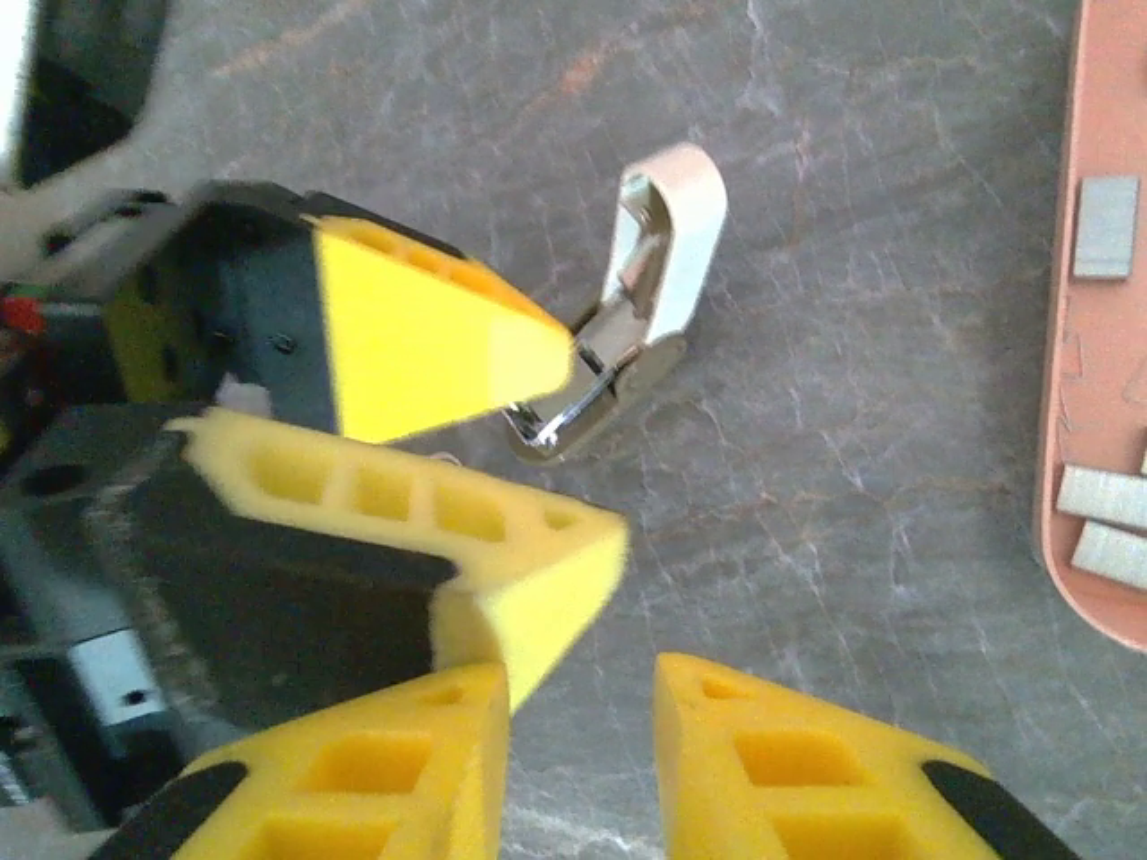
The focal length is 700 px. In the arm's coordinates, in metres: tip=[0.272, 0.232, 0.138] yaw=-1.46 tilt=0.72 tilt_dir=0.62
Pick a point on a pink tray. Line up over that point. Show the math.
Pink tray: pixel (1097, 326)
Going straight down, the gripper lands at: (749, 606)
Gap right in the image ≈ 0.092 m
Gap up in the image ≈ 0.072 m
Image right, in the arm's axes = (cos(yaw), sin(yaw)) = (cos(-1.46), sin(-1.46)) = (0.111, -0.994)
Image up, in the arm's axes = (-sin(yaw), cos(yaw)) = (0.994, 0.111)
Move = gap right × image right + gap up × image up = 0.092 × (0.111, -0.994) + 0.072 × (0.994, 0.111) = (0.082, -0.083) m
New position = tip + move = (0.272, 0.232) + (0.082, -0.083) = (0.354, 0.149) m
Distance to move = √(0.082² + (-0.083)²) = 0.117 m
Lined up to begin with (within 0.02 m)? 0.117 ≥ 0.02, so no
